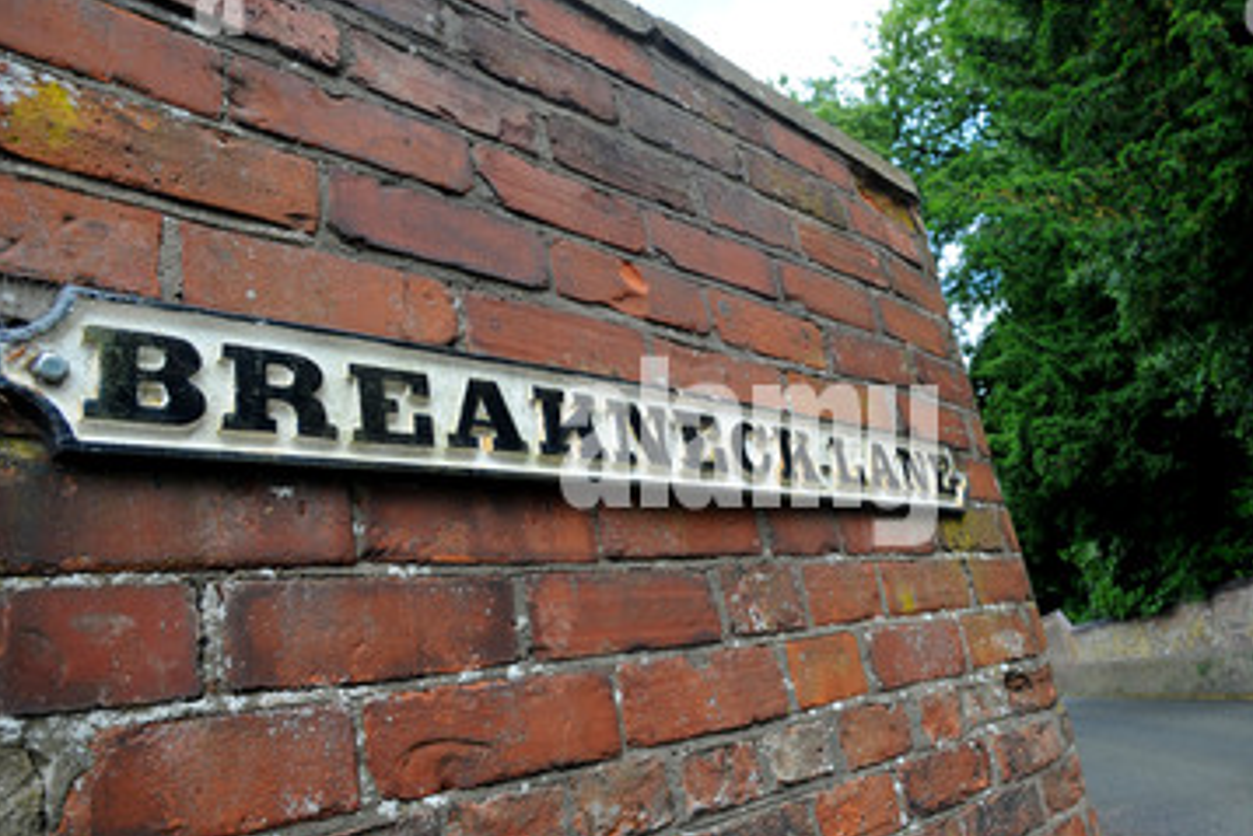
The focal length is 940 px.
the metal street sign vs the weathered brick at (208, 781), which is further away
the metal street sign
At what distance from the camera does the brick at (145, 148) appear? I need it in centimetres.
58.2 cm
